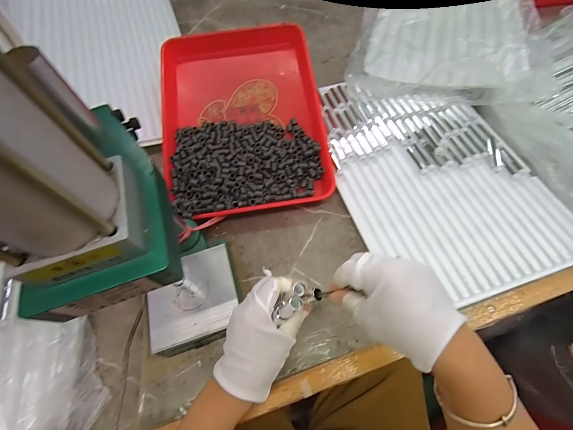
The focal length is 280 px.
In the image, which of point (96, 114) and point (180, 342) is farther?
point (180, 342)

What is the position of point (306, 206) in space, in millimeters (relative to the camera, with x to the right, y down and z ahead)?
(37, -15, 508)

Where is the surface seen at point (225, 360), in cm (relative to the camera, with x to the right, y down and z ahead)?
(-6.4, 15.3, 29.3)

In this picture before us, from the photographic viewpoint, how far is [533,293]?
0.39 metres

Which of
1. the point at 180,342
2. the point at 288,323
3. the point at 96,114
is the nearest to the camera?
the point at 96,114

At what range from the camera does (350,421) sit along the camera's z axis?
46.1 centimetres

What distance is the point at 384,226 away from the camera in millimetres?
455

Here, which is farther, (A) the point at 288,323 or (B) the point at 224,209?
(B) the point at 224,209

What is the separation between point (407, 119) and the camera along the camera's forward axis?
21.92 inches

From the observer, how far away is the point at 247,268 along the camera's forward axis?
460 millimetres

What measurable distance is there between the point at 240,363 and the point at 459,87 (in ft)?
2.03

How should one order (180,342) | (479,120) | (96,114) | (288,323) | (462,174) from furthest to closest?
(479,120)
(462,174)
(180,342)
(288,323)
(96,114)

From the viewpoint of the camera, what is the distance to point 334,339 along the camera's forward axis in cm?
39.5

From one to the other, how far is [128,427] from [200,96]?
56.5 cm

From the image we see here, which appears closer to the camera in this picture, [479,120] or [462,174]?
[462,174]

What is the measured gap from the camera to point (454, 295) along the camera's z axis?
0.40 m

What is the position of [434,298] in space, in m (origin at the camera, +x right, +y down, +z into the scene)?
(0.127, 0.071, 0.237)

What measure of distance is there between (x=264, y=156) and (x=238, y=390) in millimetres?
376

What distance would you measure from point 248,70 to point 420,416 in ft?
2.30

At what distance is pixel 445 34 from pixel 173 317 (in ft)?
2.65

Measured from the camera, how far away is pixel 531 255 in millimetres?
423

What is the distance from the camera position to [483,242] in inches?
17.12

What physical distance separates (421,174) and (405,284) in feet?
1.06
